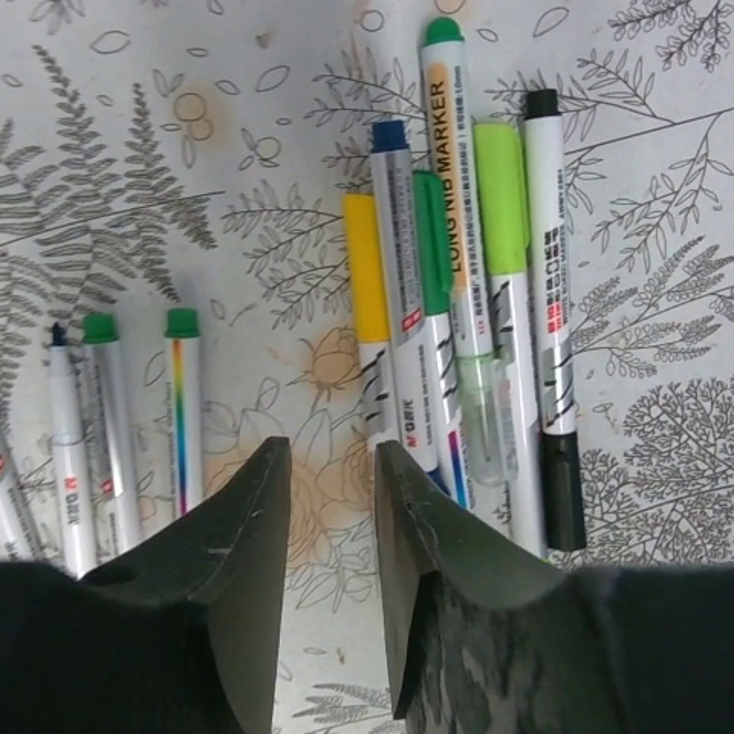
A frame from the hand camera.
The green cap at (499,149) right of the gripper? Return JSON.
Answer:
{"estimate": true}
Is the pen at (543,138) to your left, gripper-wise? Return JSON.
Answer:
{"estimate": false}
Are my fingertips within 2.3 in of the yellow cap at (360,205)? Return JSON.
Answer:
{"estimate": false}
